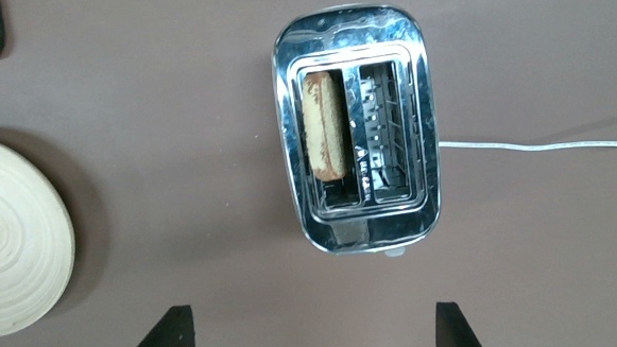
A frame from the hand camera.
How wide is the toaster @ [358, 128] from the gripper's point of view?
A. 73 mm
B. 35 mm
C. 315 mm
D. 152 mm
D.
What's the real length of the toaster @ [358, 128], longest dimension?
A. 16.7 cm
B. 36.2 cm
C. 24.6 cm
C.
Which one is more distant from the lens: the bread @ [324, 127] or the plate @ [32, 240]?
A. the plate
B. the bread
A.
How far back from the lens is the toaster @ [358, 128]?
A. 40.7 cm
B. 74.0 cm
A.
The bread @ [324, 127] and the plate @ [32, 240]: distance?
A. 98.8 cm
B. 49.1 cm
B.
